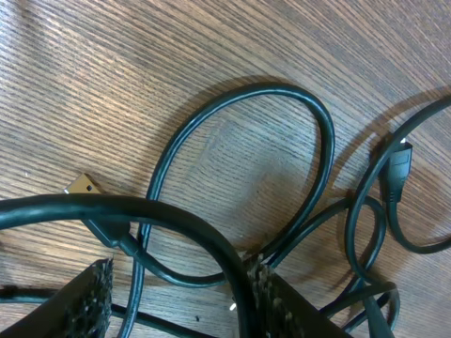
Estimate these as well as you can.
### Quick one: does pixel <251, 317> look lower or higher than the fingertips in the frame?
lower

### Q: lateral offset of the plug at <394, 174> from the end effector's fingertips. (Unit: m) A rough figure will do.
0.12 meters right

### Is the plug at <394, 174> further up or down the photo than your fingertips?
up

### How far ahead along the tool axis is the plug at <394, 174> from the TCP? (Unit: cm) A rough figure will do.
8 centimeters

